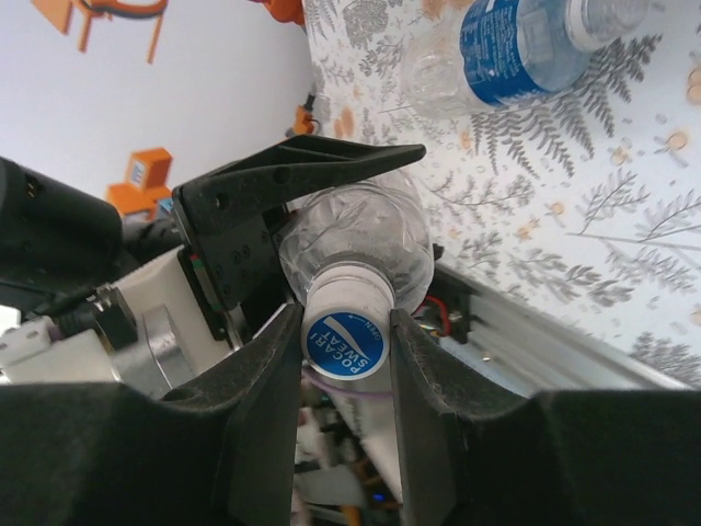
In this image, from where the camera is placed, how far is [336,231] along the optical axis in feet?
0.600

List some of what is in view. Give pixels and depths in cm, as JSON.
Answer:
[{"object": "white bottle cap", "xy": [346, 327], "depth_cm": 13.1}, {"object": "blue-labelled bottle", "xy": [515, 44], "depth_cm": 22.1}]

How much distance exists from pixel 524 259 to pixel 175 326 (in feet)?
0.909

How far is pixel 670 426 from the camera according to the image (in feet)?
0.108

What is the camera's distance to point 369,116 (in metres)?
0.527

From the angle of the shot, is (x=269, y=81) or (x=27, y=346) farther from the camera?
(x=269, y=81)

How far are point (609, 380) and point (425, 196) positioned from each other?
24.3cm

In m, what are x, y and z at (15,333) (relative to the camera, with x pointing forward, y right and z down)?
(0.145, -0.114, 0.025)

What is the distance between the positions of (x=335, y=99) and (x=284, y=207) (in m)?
0.406

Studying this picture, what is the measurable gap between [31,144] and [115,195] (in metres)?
0.120

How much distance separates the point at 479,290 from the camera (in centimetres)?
42.0

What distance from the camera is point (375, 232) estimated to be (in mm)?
180

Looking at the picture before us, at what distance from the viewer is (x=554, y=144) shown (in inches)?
11.41

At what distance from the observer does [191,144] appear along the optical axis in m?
0.671

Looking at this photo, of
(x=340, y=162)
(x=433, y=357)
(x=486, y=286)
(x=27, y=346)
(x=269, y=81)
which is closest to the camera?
(x=433, y=357)

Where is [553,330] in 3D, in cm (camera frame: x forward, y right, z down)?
(34.1, 16.0, 5.5)

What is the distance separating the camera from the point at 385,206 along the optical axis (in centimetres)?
18.5

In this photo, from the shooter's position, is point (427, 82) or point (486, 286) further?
point (486, 286)
